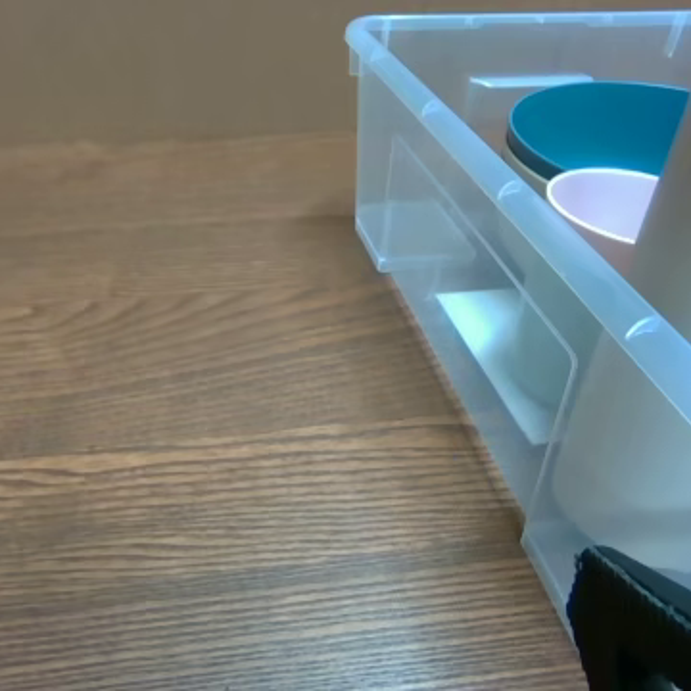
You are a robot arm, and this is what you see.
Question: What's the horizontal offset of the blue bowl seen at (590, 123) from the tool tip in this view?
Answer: 21.8 centimetres right.

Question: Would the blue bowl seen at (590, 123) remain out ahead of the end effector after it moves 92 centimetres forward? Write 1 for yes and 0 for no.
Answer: 0

